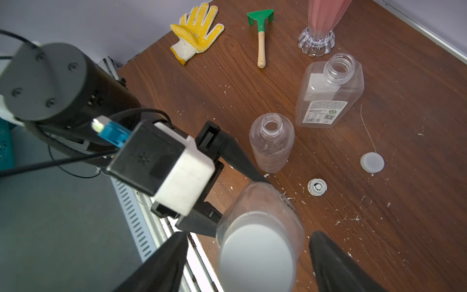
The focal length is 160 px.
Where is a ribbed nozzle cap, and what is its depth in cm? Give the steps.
Location: (317, 187)
Edge pixels: (307, 187), (327, 187)
Size in the image = 327 - 307 = 20 px
True size: about 3.9 cm
Distance from the camera = focal length * true size / size in the image = 160 * 3.9 / 20 = 31.2 cm
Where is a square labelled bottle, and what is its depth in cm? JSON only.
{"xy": [328, 93], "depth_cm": 26.7}
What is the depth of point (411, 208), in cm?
32.3
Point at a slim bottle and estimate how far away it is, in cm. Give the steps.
Location: (271, 144)
Edge pixels: (249, 135), (291, 149)
Size in the image = sqrt((291 - 249)^2 + (149 - 135)^2) = 44 px
True size: about 7.1 cm
Distance from the camera = focal length * true size / size in the image = 160 * 7.1 / 44 = 25.8 cm
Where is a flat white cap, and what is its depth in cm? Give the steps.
Location: (371, 162)
Edge pixels: (361, 166), (383, 159)
Size in the image = sqrt((383 - 361)^2 + (166 - 159)^2) = 23 px
True size: about 4.8 cm
Distance from the camera = focal length * true size / size in the image = 160 * 4.8 / 23 = 33.4 cm
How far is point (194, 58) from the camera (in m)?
0.484
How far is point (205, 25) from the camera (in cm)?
50.2
